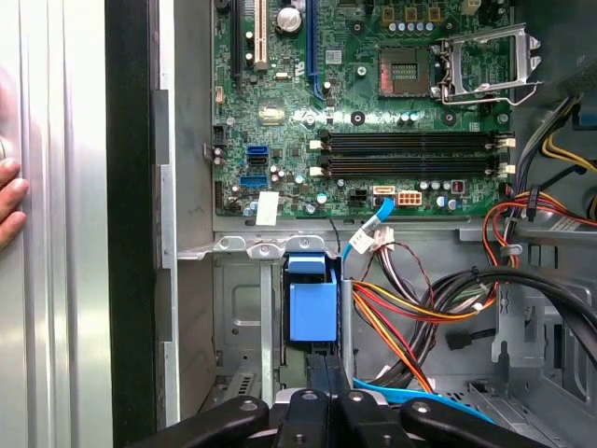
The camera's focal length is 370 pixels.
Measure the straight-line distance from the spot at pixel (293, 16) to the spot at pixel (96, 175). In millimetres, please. Roughly 220 millimetres.
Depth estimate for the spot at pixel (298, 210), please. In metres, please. Roughly 0.308 metres.
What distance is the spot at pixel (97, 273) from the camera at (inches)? Roughly 13.1 inches.
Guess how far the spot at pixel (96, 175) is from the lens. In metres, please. Roughly 0.330 metres.
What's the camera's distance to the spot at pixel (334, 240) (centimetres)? Roughly 31.7 centimetres.
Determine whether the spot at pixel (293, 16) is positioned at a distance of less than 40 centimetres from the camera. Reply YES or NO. YES.
